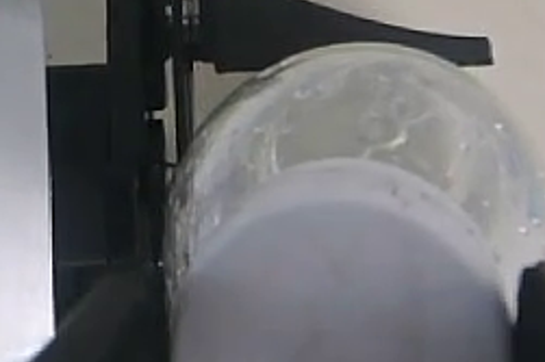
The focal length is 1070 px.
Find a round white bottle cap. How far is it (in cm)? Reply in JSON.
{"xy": [341, 319], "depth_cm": 10.7}
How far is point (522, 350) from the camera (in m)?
0.10
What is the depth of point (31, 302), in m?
0.18
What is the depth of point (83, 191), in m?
0.22
